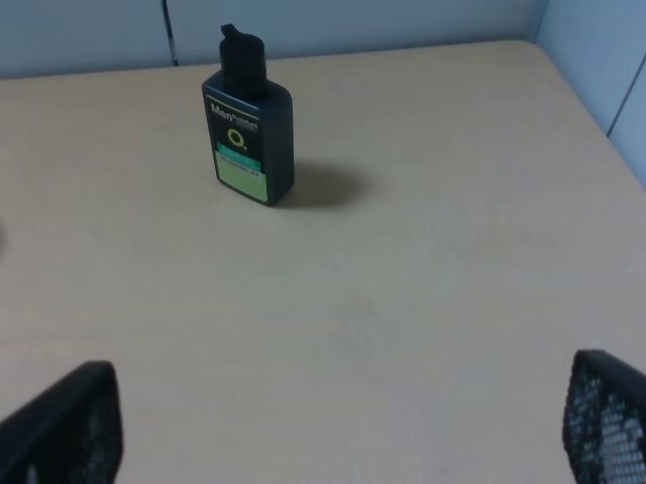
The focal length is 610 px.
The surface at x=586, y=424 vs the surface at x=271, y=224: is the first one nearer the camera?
Yes
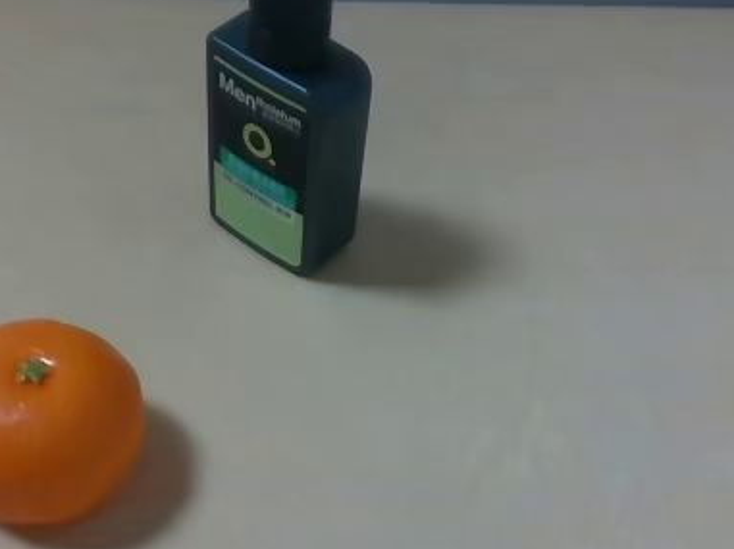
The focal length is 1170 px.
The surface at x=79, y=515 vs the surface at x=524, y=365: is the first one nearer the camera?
Yes
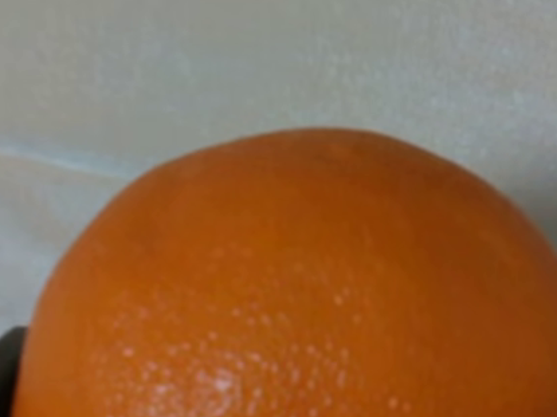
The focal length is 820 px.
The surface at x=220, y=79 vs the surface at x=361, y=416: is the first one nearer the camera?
No
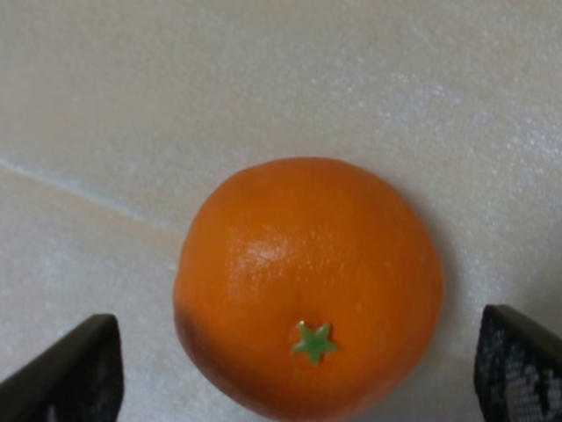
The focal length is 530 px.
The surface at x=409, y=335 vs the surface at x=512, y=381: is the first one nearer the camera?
No
